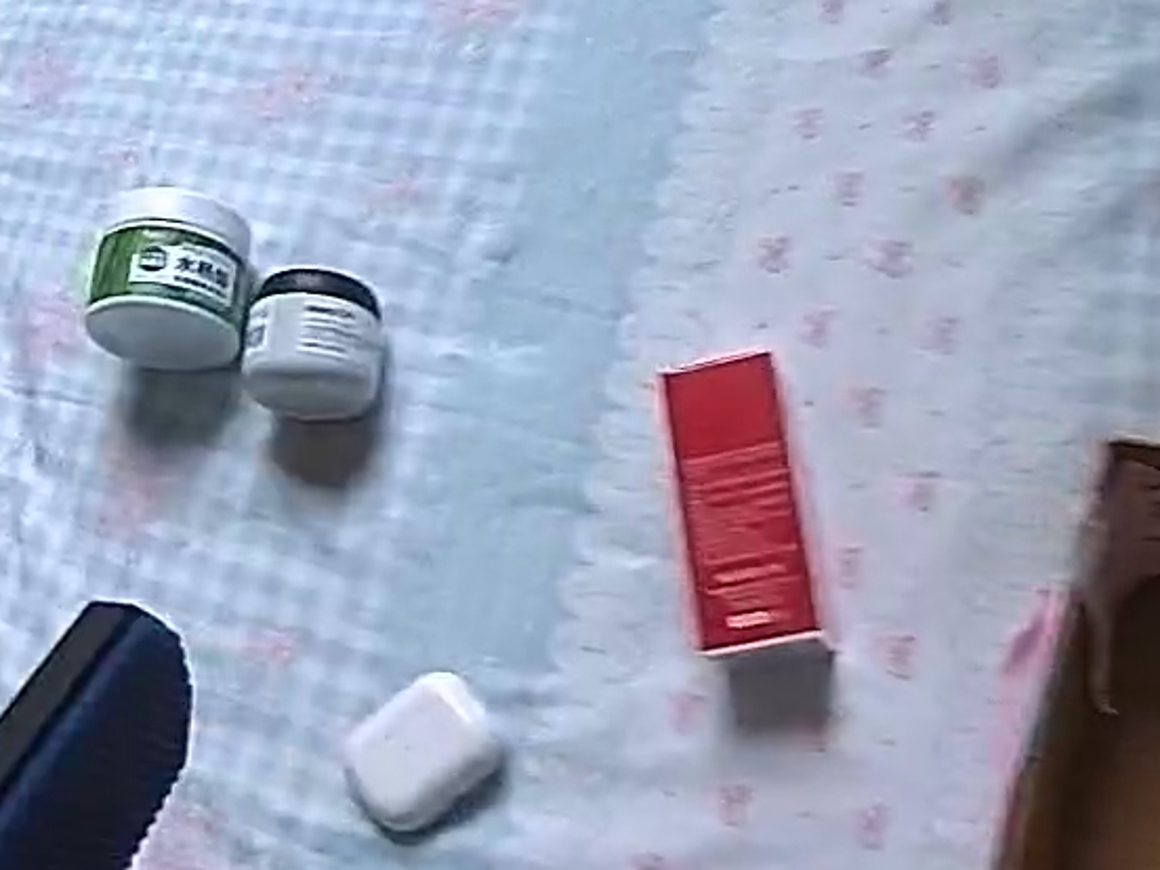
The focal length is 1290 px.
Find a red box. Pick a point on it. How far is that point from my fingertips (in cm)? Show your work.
Where the fingertips would meet: at (732, 604), depth ≈ 12.9 cm
Red box: at (744, 503), depth ≈ 43.2 cm
Ahead = object depth - fingertip depth = 43.2 - 12.9 = 30.3 cm
Right of the fingertips ≈ 0.7 cm
Down from the fingertips ≈ 5.0 cm
Total distance = sqrt(ahead^2 + right^2 + down^2) = sqrt(30.3^2 + 0.7^2 + 5.0^2) = 30.7 cm
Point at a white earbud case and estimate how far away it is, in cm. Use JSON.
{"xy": [423, 749], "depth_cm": 43.2}
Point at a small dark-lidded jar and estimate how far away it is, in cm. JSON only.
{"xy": [314, 345], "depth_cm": 48.0}
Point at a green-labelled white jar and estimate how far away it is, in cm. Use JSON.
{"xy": [167, 276], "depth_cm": 49.3}
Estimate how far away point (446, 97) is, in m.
0.583
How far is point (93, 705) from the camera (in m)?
0.091
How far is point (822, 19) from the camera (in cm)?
56.4
